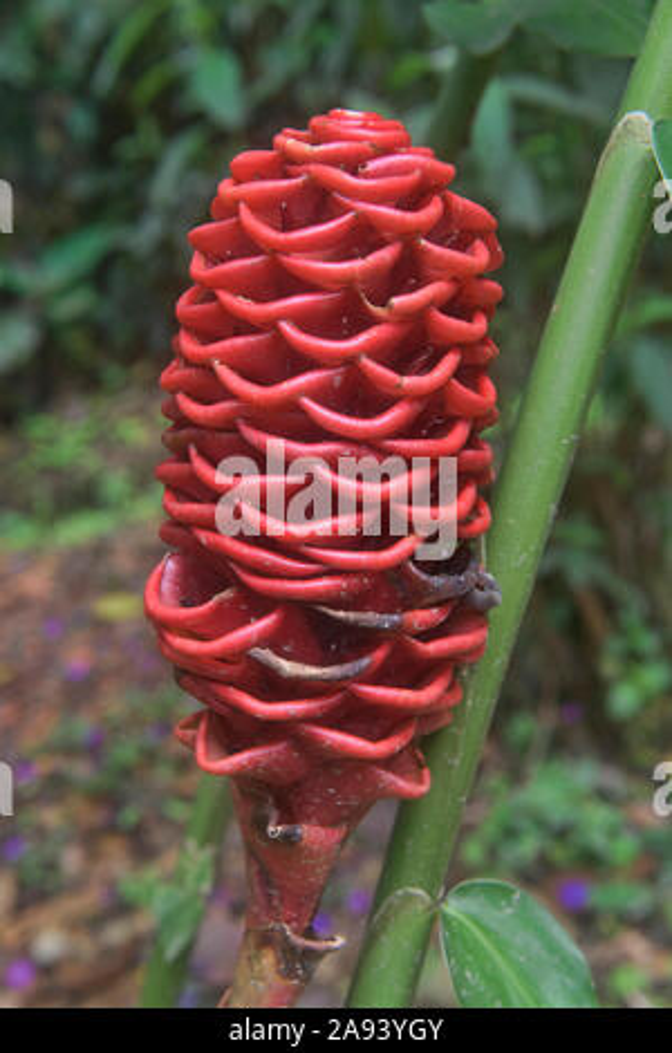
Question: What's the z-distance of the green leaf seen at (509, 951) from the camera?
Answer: About 47.1 cm

